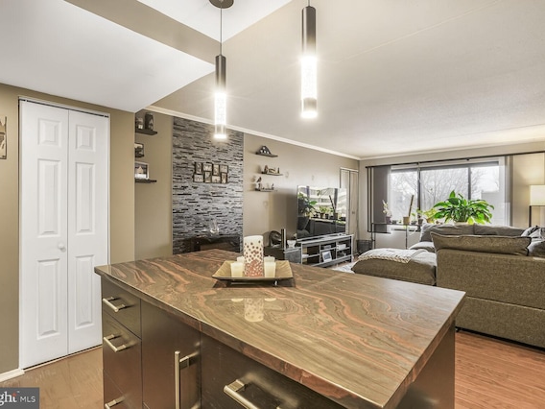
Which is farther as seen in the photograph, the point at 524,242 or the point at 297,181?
the point at 297,181

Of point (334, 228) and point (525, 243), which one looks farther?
point (334, 228)

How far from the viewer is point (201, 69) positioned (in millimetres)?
1904

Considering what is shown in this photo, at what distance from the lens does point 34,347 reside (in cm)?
232

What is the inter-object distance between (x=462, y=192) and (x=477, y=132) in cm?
181

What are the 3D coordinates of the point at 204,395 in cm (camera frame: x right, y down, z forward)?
(-20, 58, 89)

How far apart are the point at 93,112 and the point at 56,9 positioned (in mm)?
1372

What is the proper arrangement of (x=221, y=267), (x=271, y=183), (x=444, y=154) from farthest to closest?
1. (x=444, y=154)
2. (x=271, y=183)
3. (x=221, y=267)

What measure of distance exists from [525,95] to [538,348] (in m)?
2.54

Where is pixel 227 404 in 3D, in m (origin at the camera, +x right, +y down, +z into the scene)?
(-0.12, 0.55, 0.81)

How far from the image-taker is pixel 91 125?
2.59 metres

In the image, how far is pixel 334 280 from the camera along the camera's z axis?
1.36 meters

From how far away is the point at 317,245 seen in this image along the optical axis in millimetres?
5284

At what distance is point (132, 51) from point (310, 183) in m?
4.42

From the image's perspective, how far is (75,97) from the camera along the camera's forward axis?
7.98 ft

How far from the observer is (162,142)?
359 centimetres

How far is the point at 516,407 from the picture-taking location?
1.74 meters

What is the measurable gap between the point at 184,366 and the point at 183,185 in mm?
3062

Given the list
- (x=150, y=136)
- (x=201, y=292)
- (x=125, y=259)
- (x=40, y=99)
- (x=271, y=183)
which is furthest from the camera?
(x=271, y=183)

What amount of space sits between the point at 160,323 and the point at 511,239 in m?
2.91

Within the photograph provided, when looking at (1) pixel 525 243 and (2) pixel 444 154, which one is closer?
(1) pixel 525 243

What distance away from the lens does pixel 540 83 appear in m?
2.76

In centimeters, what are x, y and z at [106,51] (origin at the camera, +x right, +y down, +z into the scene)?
(-95, -87, 169)
